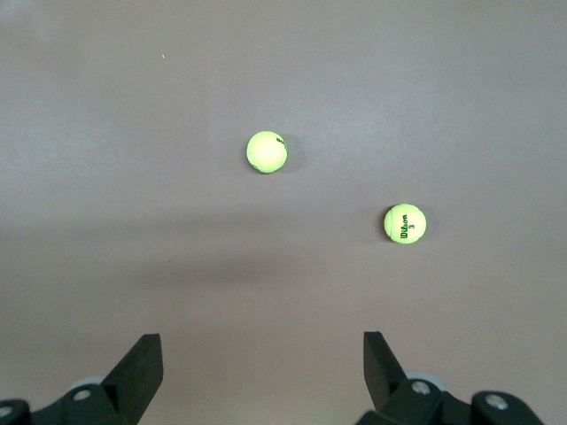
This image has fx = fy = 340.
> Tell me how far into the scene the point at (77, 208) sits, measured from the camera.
24.9 inches
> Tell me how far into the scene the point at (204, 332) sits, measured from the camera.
26.1 inches
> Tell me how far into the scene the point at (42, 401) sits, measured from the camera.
27.3 inches
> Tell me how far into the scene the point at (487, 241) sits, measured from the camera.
24.5 inches
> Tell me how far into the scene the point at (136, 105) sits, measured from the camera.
23.7 inches
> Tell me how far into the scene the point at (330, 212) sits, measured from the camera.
24.5 inches
